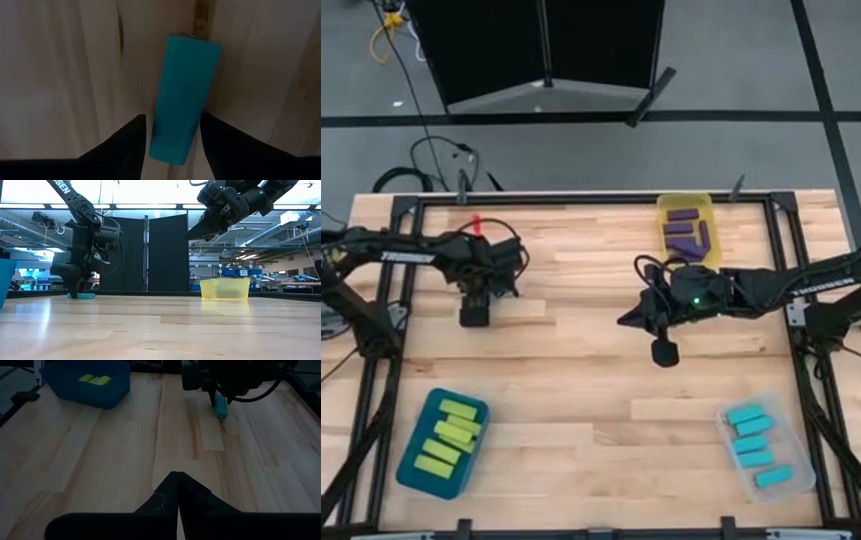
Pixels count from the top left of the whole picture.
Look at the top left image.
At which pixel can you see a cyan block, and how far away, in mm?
[185,95], 82 mm

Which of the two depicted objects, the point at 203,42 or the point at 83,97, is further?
the point at 83,97

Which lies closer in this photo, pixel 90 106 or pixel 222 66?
pixel 222 66

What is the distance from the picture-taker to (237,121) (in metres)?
0.099

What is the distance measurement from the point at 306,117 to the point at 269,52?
42 mm

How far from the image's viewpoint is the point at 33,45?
101 millimetres

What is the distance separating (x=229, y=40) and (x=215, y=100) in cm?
3.2

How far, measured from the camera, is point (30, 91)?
0.385 ft

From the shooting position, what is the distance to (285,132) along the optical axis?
9.7 centimetres

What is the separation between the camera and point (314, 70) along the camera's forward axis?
0.080m

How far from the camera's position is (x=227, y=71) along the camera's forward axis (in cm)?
8.8

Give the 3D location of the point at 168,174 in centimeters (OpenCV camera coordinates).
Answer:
(0.6, 6.3, 12.9)

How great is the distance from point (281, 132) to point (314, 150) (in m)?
0.022

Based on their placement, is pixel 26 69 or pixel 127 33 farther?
pixel 26 69

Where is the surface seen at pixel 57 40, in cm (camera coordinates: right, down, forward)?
(-5.8, -2.7, 9.7)

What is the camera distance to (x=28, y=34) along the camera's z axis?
9.9cm

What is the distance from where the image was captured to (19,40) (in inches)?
3.99
